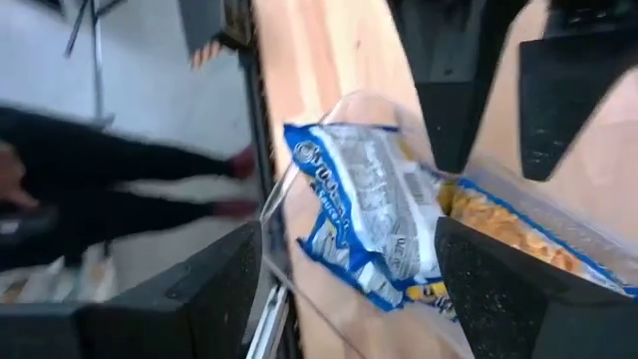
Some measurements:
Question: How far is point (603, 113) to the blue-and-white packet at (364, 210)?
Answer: 21.6 cm

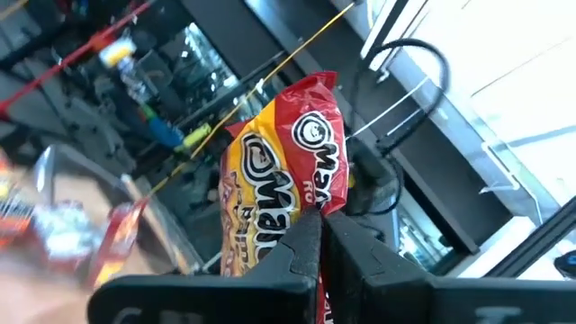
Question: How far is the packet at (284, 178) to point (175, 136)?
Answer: 219.6 cm

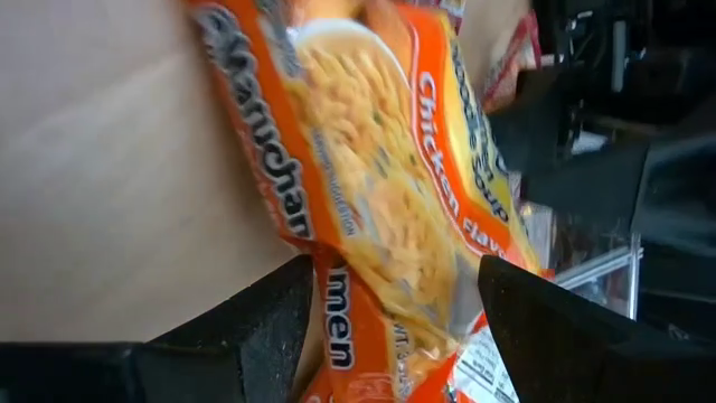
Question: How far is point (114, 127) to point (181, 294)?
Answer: 4.5 cm

